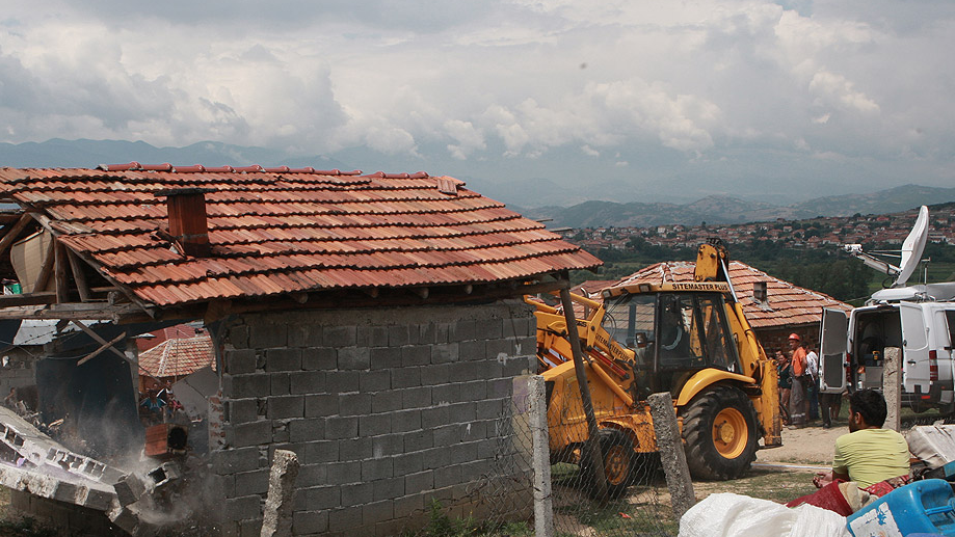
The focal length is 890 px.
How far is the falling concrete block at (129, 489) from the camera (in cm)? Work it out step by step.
Endpoints: (116, 494), (144, 483)
Actual size ≈ 24.9 cm
Apparent size = sqrt((144 - 116)^2 + (494 - 483)^2) = 30 px
Depth = focal length * actual size / apparent size = 890 * 24.9 / 30 = 738.7 cm
